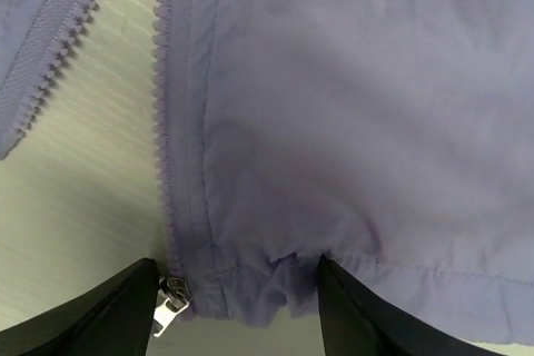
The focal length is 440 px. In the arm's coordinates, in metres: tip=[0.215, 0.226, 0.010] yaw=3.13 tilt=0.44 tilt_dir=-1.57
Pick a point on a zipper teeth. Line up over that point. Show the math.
Zipper teeth: pixel (70, 30)
Going straight down, the gripper lands at: (236, 268)
Error right in the image ~ -0.043 m
Error up in the image ~ 0.076 m
Image right, in the arm's axes = (cos(yaw), sin(yaw)) = (cos(3.13), sin(3.13)) = (-1.000, 0.012)
Image up, in the arm's axes = (-sin(yaw), cos(yaw)) = (-0.012, -1.000)
Move = error right * image right + error up * image up = -0.043 * (-1.000, 0.012) + 0.076 * (-0.012, -1.000) = (0.042, -0.077) m
Target = tip + move = (0.215, 0.226) + (0.042, -0.077) = (0.257, 0.149) m
Length of the move = sqrt(0.042**2 + (-0.077)**2) = 0.088 m
Lined up already (within 0.02 m)? 0.088 >= 0.02, so no
